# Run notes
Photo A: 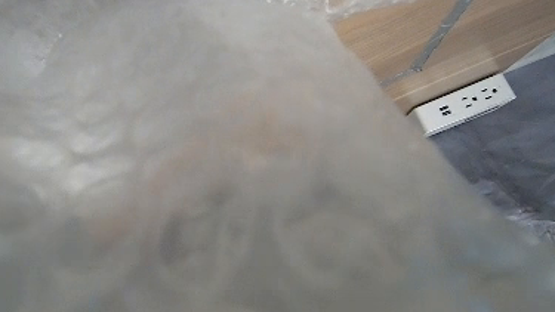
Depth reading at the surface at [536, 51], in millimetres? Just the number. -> 627
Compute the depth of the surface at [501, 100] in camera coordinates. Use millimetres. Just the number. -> 615
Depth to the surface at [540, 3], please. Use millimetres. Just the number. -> 396
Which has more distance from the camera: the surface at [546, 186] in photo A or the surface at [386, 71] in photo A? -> surface at [546, 186] in photo A
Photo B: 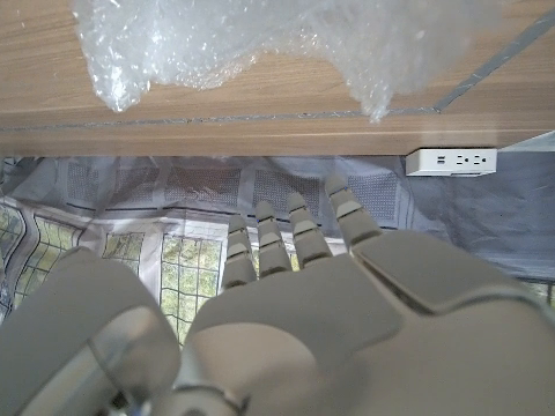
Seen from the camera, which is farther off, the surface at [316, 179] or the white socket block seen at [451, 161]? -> surface at [316, 179]
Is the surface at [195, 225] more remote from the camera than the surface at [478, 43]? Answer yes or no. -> Yes.
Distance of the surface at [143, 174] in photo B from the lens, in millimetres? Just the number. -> 695
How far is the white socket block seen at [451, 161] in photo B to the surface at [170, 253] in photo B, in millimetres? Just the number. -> 654
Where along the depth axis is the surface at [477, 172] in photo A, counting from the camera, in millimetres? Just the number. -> 651
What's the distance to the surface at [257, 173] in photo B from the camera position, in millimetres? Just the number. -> 668
